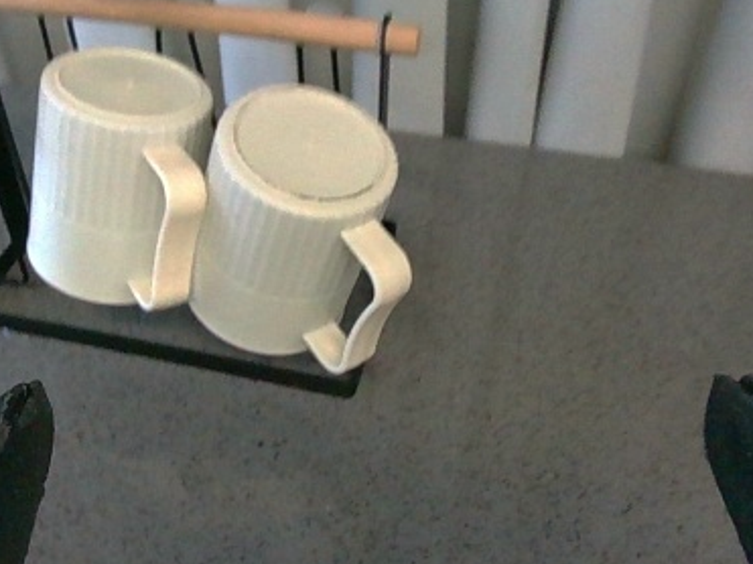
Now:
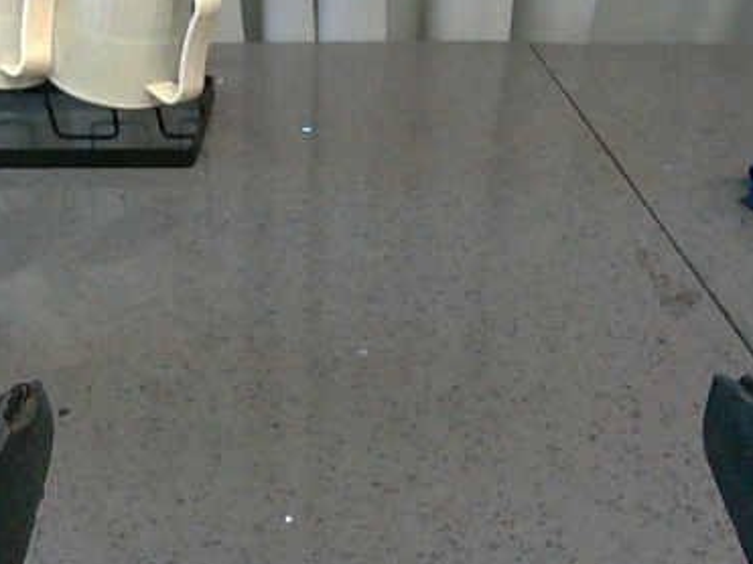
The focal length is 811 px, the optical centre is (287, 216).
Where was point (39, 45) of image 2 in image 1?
[174, 282]
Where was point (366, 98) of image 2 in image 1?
[586, 285]
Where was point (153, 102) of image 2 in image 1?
[310, 351]
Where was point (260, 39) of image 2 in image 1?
[462, 133]
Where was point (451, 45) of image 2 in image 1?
[709, 181]
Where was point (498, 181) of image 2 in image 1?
hidden
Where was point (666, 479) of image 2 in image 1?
out of view
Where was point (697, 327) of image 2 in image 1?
out of view
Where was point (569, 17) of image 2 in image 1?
out of view
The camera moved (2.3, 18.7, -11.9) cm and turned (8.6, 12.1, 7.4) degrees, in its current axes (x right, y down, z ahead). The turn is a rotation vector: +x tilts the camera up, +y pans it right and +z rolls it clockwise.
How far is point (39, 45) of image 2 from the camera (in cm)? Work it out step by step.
Match in image 1: (174, 282)
Lens distortion: small
With the camera's turn undone = (174, 282) rotated by (-8.6, -12.1, -7.4) degrees = (5, 441)
Disparity in y = 441 - 45 = 396 px
Pixels from centre = 441 - 216 = 225 px
Depth = (focal length * move down - pixels from centre * move ahead) / disparity = (811 * 18.7 - 225 * (-11.9)) / 396 = (15165.7 - (-2677.5)) / 396 = 17843.2 / 396 = 45.1 cm
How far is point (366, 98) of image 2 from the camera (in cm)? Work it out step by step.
Match in image 1: (586, 285)
Lens distortion: small
With the camera's turn undone = (586, 285) rotated by (-8.6, -12.1, -7.4) degrees = (421, 376)
Disparity in y = 376 - 98 = 278 px
Pixels from centre = 376 - 216 = 160 px
Depth = (focal length * move down - pixels from centre * move ahead) / disparity = (811 * 18.7 - 160 * (-11.9)) / 278 = (15165.7 - (-1904)) / 278 = 17069.7 / 278 = 61.4 cm
